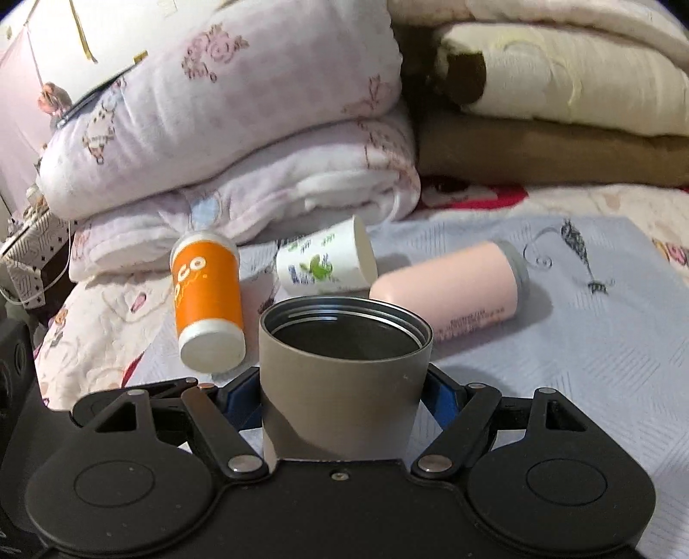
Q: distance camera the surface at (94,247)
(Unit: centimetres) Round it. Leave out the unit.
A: 41
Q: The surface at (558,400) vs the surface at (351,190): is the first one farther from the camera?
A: no
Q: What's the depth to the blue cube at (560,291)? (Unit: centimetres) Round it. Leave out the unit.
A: not in this picture
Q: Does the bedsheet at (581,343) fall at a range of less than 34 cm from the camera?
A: yes
